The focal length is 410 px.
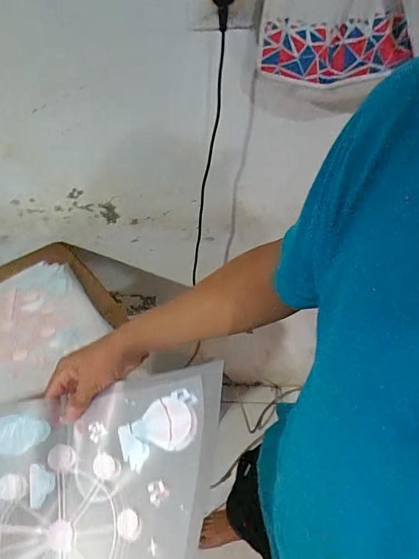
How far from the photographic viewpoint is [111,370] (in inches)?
20.85

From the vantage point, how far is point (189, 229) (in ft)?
3.488

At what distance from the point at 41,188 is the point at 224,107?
0.510 metres

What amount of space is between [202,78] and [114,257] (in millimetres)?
522

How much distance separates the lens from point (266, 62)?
0.659 m

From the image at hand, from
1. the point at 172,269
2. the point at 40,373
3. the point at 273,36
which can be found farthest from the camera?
the point at 172,269

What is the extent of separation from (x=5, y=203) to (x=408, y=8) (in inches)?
35.90

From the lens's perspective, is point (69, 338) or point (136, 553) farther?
point (69, 338)

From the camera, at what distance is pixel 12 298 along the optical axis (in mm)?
931

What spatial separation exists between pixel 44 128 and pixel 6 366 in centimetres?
51.4

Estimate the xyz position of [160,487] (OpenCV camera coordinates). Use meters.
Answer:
(-0.058, 0.244, 0.487)

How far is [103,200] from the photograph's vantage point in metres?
0.998

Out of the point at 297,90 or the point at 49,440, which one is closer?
the point at 49,440

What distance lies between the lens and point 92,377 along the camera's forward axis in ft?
1.755

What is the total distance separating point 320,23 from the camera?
0.587 meters

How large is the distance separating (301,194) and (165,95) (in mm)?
389

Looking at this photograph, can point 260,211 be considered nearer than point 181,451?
No

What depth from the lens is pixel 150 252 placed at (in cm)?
112.6

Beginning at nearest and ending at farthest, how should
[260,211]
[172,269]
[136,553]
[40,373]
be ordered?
1. [136,553]
2. [40,373]
3. [260,211]
4. [172,269]

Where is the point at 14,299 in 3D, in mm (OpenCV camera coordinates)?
(-443, 45, 925)

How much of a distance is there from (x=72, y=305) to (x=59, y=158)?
0.352 metres

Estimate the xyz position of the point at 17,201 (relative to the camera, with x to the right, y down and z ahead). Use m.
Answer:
(-0.476, -0.192, 1.005)

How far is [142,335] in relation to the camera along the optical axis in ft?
1.708
